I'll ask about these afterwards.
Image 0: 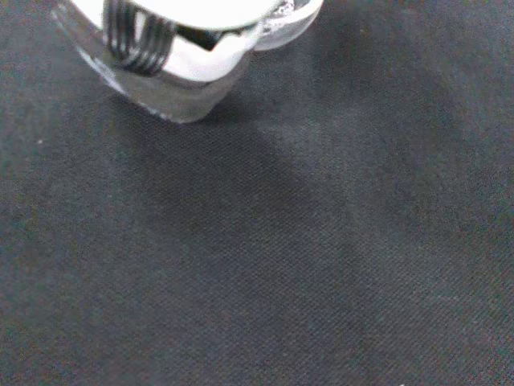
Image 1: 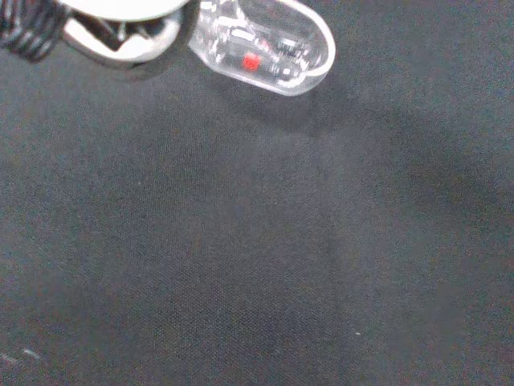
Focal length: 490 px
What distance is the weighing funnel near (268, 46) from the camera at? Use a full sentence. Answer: Looking through the camera, the weighing funnel near (268, 46) is about 8.3 in away.
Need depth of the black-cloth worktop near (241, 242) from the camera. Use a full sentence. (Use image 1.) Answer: Seen from the camera, the black-cloth worktop near (241, 242) lies at a depth of 7.2 in.
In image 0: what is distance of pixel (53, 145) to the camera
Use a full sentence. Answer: The depth of pixel (53, 145) is 4.7 in.
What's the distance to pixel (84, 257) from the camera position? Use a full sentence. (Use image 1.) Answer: The z-distance from the camera to pixel (84, 257) is 6.8 in.
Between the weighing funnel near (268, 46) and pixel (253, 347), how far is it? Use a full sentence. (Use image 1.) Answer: The distance separating pixel (253, 347) and the weighing funnel near (268, 46) is roughly 4.9 in.
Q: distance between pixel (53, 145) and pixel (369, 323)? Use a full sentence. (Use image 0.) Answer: As the crow flies, pixel (53, 145) to pixel (369, 323) is 3.3 in.
